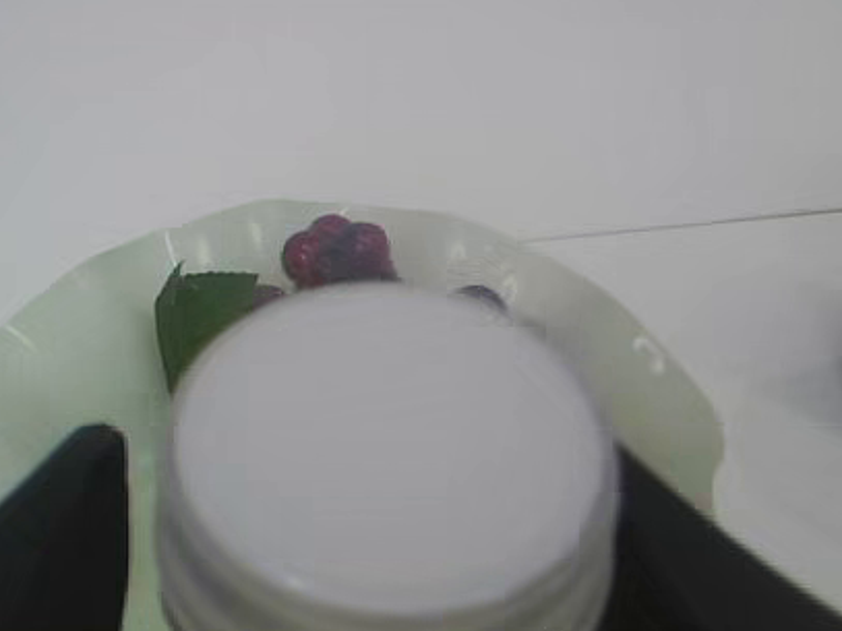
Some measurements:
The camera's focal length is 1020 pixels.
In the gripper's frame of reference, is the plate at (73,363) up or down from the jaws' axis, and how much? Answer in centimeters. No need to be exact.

You'd move 9 cm down.

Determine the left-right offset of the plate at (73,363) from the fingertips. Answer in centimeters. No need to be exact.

Should be 8 cm to the left.

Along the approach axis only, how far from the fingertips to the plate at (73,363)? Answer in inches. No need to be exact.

8 in ahead.

